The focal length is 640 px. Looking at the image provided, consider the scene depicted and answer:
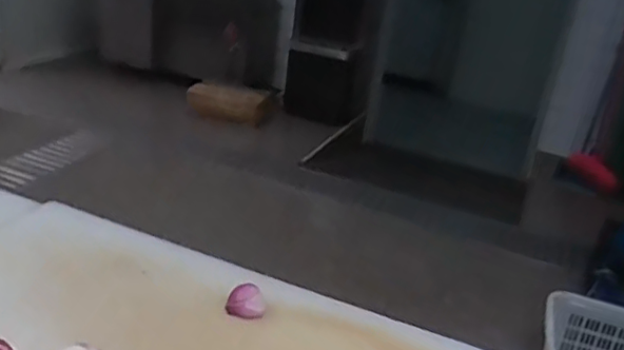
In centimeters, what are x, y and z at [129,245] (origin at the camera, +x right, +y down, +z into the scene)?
(-26.5, 10.2, 93.4)

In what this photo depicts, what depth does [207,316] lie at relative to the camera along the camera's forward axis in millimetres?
809

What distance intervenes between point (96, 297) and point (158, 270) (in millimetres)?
98

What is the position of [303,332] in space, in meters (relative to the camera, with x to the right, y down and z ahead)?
(-0.011, 0.198, 0.808)

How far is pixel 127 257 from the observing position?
90.4 cm

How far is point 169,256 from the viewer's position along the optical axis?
91.6cm

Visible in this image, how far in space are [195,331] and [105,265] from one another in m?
0.19

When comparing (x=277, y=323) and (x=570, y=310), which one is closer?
(x=277, y=323)

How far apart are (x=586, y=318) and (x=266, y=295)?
1486mm

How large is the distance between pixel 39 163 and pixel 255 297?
219.3 cm

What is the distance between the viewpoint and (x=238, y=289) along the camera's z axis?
859 millimetres

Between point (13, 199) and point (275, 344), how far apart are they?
1.633 ft

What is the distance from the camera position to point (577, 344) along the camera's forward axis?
202.8cm

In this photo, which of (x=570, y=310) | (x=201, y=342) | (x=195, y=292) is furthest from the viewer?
(x=570, y=310)

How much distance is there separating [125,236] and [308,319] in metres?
0.31

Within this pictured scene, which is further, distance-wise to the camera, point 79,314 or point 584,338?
point 584,338

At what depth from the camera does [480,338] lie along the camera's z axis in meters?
2.55

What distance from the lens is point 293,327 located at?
2.687ft

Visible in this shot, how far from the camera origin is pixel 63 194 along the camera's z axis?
103.05 inches

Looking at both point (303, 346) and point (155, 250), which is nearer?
point (303, 346)

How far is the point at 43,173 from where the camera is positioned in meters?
2.70

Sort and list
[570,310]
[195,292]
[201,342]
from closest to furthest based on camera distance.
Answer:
1. [201,342]
2. [195,292]
3. [570,310]

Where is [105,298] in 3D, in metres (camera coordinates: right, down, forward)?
(-0.259, 0.156, 0.808)
